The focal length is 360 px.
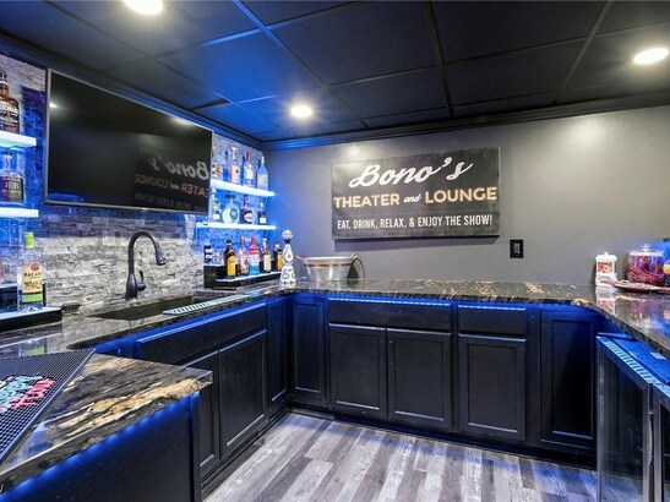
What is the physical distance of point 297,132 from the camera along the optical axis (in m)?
3.21

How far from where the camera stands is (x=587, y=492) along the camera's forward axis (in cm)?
185

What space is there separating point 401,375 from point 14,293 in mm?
2152

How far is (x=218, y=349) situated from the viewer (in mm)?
1985

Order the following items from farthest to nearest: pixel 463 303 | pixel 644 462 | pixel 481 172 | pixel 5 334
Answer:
pixel 481 172 → pixel 463 303 → pixel 5 334 → pixel 644 462

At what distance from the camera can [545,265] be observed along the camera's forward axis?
2740 mm

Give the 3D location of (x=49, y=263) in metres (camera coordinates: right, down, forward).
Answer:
(-1.46, 0.07, 1.83)

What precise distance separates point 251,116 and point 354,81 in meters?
0.97

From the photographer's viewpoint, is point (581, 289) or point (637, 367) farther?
point (581, 289)

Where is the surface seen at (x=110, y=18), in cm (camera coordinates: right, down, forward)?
(-97, -100, 155)

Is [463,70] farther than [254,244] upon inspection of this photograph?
No

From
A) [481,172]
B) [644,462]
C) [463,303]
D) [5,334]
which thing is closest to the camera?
[644,462]

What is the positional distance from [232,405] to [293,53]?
6.44 ft

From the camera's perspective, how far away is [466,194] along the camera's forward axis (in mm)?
2904

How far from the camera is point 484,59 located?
1.95 m

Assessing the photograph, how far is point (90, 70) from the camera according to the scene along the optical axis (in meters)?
1.99

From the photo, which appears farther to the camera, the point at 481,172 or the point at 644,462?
the point at 481,172

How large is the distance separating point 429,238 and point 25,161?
2.67 m

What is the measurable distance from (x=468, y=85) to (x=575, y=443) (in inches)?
87.0

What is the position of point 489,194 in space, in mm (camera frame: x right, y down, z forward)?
(1213, -448, 2847)

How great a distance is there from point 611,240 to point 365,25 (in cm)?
226

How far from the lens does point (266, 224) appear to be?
3434mm

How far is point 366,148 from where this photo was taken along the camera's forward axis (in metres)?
3.23
